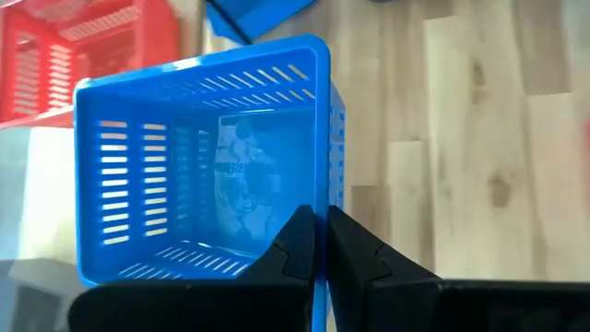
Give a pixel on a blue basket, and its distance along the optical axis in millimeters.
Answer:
[207, 166], 202 millimeters

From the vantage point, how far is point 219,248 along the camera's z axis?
0.194m

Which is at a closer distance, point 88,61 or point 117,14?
point 117,14

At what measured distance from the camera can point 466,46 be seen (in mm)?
334

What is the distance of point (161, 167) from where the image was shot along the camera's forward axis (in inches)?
7.87

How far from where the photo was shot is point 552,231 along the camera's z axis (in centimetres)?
28.9

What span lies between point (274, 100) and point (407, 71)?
0.245 metres

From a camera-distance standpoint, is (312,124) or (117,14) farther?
(117,14)

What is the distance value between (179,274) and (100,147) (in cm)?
8.7

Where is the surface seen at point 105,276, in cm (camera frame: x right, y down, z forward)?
(-11.1, 6.2, 17.1)

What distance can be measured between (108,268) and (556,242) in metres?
0.380

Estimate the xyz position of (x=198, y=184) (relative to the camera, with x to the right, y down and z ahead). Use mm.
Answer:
(-67, 11, 203)

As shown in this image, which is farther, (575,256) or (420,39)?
(420,39)

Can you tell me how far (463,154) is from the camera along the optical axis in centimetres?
32.1

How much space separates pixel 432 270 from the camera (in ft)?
1.036

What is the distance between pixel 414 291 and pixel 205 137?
18.2 cm

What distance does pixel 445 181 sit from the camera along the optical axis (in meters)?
0.323

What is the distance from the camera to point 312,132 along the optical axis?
0.572 feet
